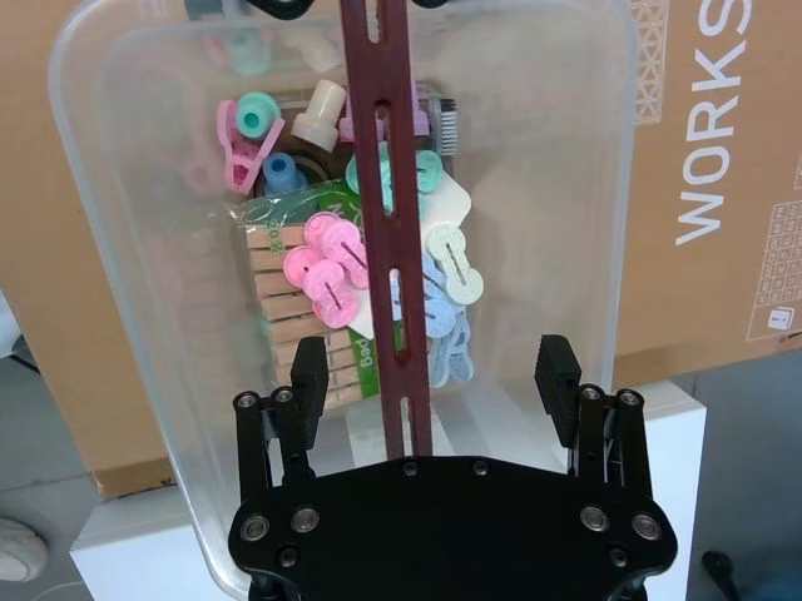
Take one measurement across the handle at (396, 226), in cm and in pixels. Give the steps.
Real size ~ 1.7 cm
Opposite edges: (364, 229), (419, 225)
Size in the image = sqrt((419 - 364)**2 + (229 - 225)**2) = 55 px
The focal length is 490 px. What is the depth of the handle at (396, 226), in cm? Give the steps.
Distance from the camera = focal length * real size / size in the image = 490 * 1.7 / 55 = 15.1 cm
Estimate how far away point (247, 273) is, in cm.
30.1
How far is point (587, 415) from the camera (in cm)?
14.7
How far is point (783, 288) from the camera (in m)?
0.414
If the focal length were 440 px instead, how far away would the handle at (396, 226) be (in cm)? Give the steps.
Distance from the camera = focal length * real size / size in the image = 440 * 1.7 / 55 = 13.6 cm
